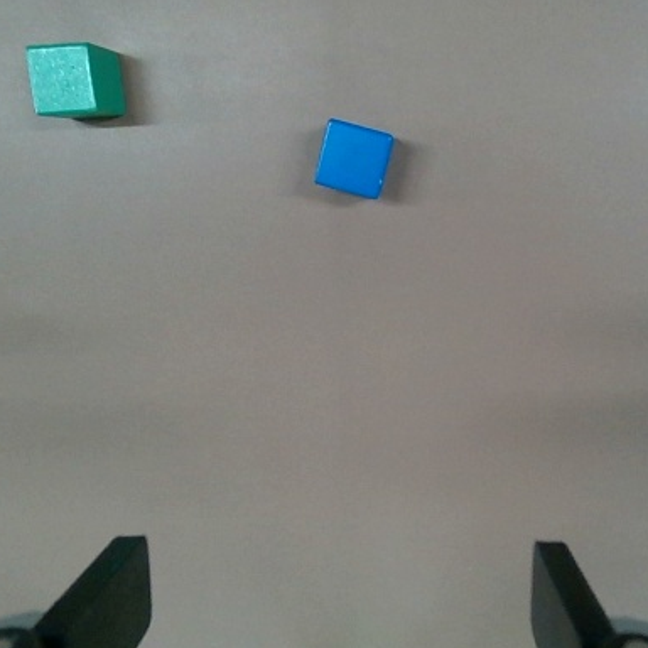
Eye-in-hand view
fingertips to the small blue cube near (355, 156) along approach axis - 34 cm
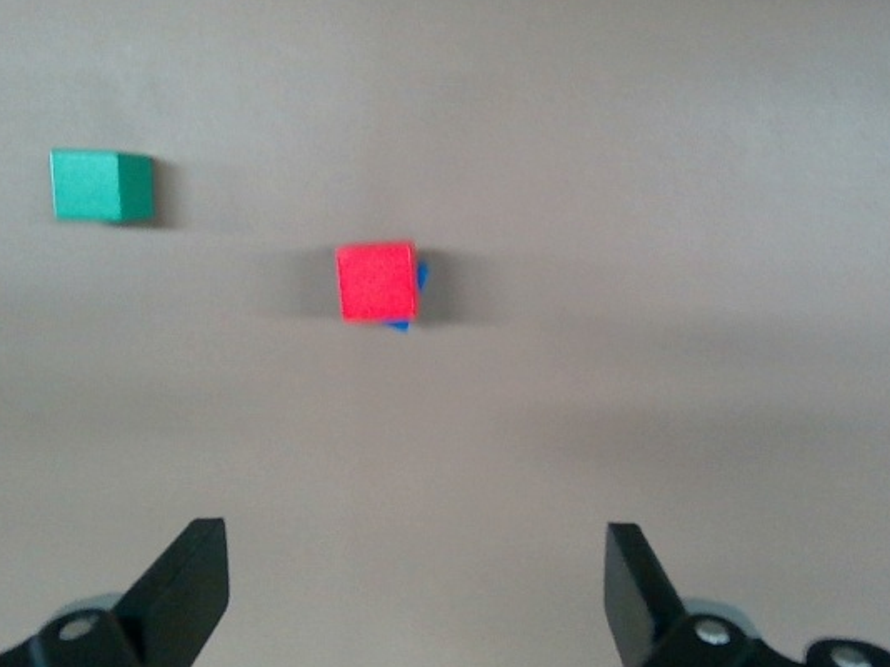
fingertips to the red block near (379, 272) along approach axis - 29 cm
